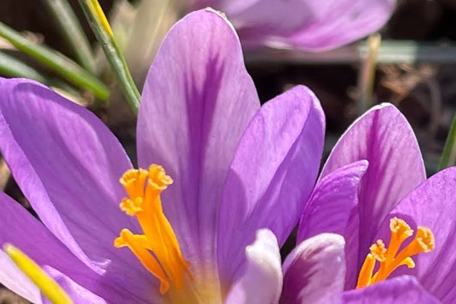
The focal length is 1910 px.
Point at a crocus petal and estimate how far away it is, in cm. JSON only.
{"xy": [194, 124], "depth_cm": 25.7}
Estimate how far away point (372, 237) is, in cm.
25.4
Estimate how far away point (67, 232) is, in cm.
25.5
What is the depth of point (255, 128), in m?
0.248
